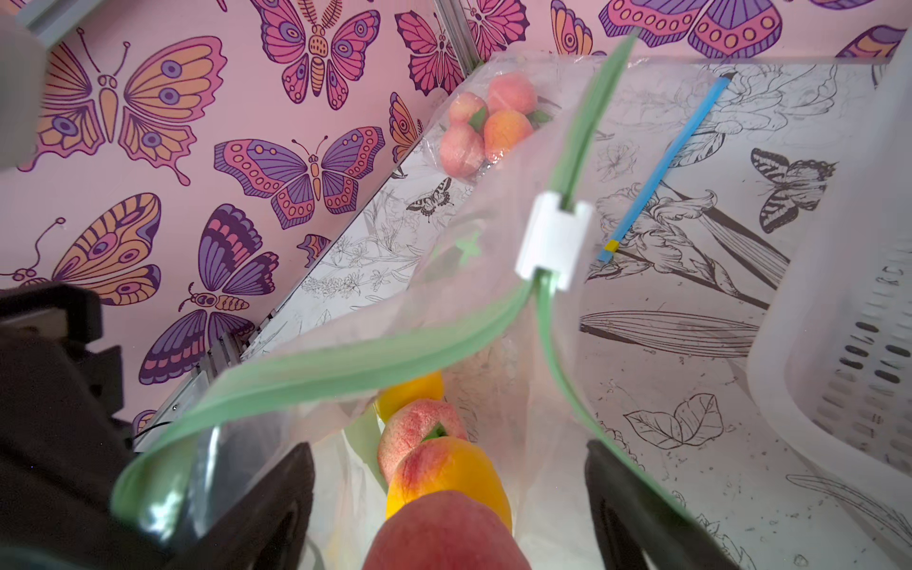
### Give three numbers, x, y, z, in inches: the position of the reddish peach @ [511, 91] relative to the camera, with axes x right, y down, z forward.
[3.5, -9.8, 17.9]

